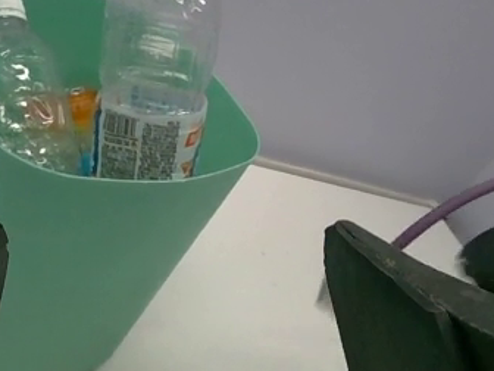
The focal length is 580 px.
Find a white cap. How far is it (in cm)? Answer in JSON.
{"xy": [2, 3], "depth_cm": 39.9}
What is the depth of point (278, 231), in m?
0.791
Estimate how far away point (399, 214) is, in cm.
99.1
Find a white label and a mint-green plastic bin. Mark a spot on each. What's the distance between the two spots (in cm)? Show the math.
White label: pixel (140, 145), depth ≈ 33.7 cm
Mint-green plastic bin: pixel (97, 243), depth ≈ 32.5 cm
Difference in the image plane ≈ 6.1 cm
Depth difference = 33.7 - 32.5 = 1.2 cm
Distance = √(difference in the image plane² + depth difference²) = √(6.1² + 1.2²) = 6.2 cm
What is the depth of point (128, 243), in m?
0.341
